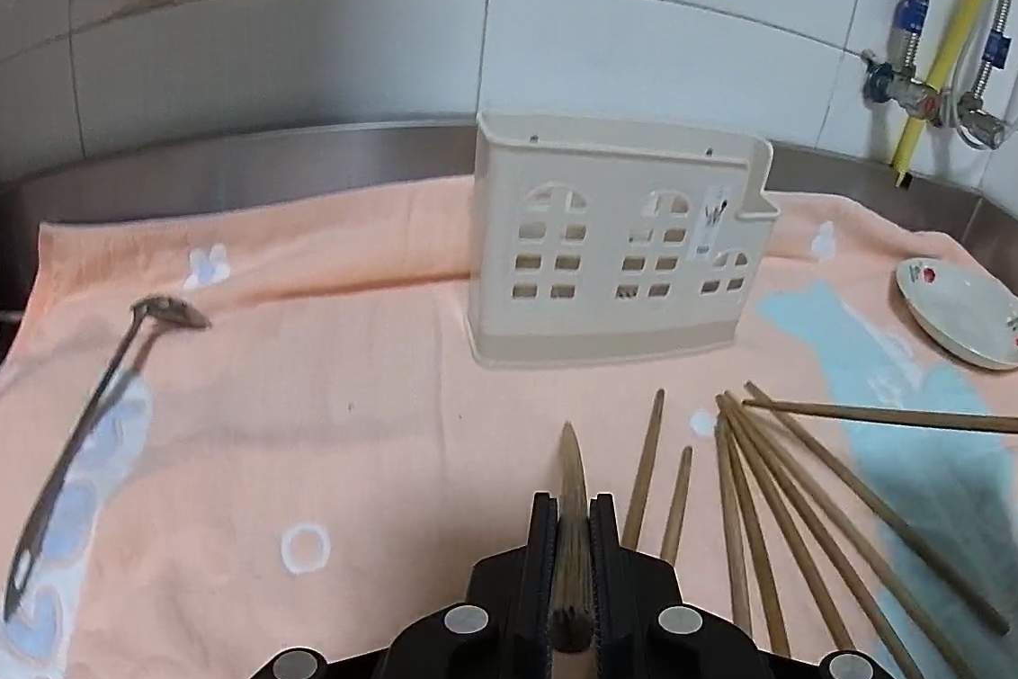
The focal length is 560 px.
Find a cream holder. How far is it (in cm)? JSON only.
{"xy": [612, 257], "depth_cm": 31.0}
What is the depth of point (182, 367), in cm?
28.5
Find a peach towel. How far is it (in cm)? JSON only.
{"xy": [317, 373], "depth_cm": 30.8}
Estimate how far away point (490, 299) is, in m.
0.315
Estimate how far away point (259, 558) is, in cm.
21.3
